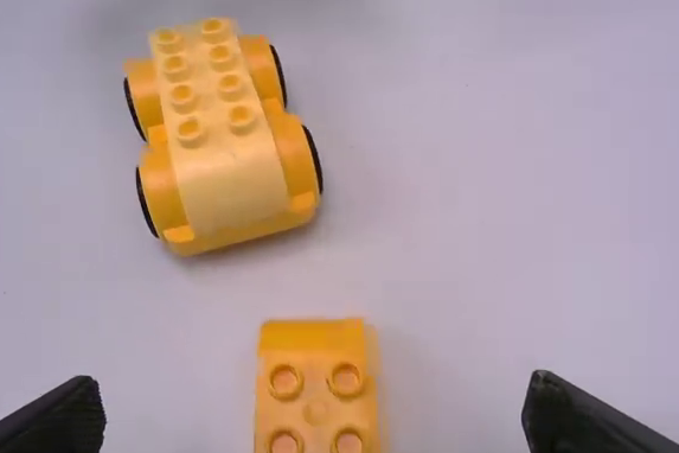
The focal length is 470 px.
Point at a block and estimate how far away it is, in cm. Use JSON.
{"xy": [318, 415], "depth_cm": 11.5}
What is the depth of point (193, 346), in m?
0.150
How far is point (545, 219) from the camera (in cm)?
17.1
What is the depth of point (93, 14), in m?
0.250
